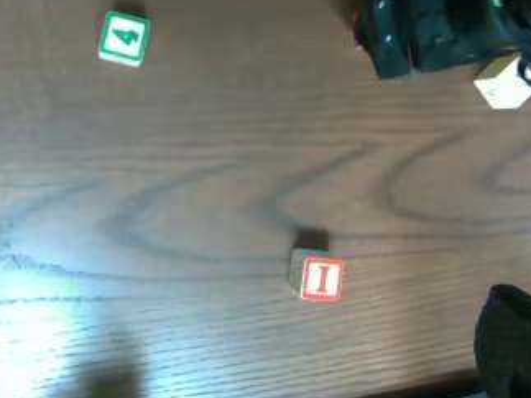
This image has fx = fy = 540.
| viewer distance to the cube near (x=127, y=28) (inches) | 14.1 |
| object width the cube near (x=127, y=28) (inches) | 1.2 |
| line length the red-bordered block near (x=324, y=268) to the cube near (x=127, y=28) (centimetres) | 21.9 |
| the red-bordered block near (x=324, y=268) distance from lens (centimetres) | 38.6 |
